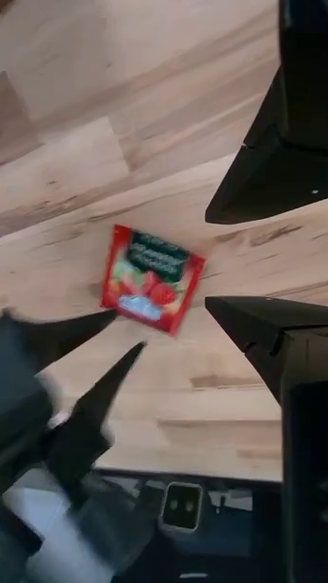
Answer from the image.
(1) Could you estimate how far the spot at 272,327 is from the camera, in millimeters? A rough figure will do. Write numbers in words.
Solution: Sixty-one millimetres.
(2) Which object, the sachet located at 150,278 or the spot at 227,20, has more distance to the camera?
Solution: The sachet located at 150,278.
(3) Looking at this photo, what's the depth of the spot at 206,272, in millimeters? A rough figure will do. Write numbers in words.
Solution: Two hundred nine millimetres.
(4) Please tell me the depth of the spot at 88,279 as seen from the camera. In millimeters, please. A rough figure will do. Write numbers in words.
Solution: Two hundred forty millimetres.
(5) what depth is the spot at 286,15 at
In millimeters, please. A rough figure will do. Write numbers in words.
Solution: Thirty-four millimetres.
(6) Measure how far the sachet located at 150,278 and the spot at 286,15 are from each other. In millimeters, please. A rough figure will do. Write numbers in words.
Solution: One hundred eighty-six millimetres.
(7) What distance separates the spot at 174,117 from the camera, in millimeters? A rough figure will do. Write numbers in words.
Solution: One hundred sixty-four millimetres.
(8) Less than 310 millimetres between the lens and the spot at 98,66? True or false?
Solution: True.
